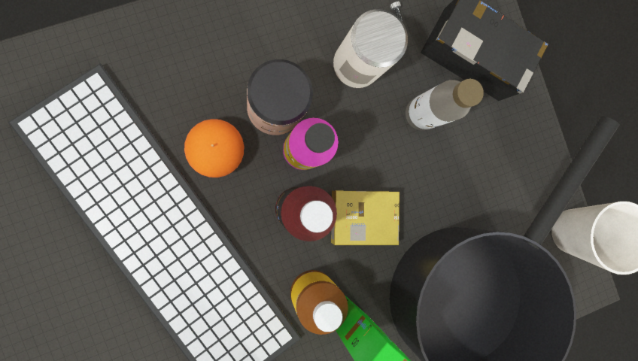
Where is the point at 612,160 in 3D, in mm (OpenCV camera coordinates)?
(1000, -68, 1649)

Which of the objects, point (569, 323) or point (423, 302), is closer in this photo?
point (569, 323)

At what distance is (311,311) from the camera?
21.13 inches

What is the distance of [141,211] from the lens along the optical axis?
60.7 centimetres

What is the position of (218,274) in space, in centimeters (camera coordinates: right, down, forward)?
(-12.8, 11.9, 61.6)

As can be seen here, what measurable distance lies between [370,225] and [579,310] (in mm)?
347

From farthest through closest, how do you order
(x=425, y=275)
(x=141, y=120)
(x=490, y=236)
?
(x=490, y=236), (x=141, y=120), (x=425, y=275)

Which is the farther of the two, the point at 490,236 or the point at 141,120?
the point at 490,236

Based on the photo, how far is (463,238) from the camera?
57.2cm

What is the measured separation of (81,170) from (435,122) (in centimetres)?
44.1

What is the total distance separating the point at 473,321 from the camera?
2.226 ft

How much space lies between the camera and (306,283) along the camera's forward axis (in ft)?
1.913

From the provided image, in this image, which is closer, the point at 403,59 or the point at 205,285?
the point at 205,285

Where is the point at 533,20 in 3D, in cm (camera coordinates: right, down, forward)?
(71.4, -53.3, 161.6)

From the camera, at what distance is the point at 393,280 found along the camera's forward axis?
0.658 meters

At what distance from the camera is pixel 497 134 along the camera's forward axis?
2.274 feet

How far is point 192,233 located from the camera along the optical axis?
61.2cm

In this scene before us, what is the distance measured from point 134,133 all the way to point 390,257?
1.225 feet

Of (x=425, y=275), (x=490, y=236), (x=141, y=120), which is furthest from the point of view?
(x=490, y=236)

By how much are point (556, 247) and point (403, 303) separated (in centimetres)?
26.6

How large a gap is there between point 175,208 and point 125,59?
0.203m

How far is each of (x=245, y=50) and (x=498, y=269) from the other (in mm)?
463

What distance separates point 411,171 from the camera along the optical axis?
674 millimetres
